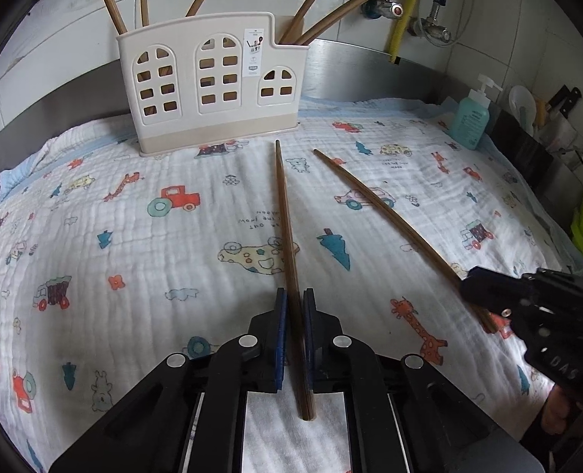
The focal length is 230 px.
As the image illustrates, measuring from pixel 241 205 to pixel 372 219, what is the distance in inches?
3.97

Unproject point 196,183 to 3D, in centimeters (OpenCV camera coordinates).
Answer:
(-8.2, -4.6, 18.5)

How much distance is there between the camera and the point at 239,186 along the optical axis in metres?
0.184

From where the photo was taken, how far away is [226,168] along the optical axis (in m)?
0.201

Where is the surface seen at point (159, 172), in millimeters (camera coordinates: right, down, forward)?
(-127, -61, 192)

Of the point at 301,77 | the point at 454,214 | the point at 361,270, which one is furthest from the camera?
the point at 301,77

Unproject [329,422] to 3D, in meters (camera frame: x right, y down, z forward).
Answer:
(0.018, 0.091, 0.086)

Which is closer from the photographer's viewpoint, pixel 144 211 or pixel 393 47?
pixel 144 211

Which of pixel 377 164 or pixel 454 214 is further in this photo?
pixel 377 164

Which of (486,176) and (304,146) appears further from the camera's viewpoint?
(486,176)

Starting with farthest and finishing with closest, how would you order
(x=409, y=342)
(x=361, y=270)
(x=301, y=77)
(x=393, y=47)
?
(x=393, y=47) → (x=301, y=77) → (x=361, y=270) → (x=409, y=342)

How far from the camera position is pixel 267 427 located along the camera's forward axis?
0.083m

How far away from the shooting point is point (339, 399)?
9.4cm

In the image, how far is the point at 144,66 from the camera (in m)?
0.137

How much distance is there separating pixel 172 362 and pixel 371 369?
67 mm

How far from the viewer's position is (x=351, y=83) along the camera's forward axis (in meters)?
0.352

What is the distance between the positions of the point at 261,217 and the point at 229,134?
0.126 metres

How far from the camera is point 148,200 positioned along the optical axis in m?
0.168

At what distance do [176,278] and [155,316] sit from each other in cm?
2.8

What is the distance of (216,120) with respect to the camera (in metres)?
0.213

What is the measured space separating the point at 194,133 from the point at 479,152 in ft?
1.638

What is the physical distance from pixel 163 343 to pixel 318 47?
42.0 cm

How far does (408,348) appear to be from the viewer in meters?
0.113
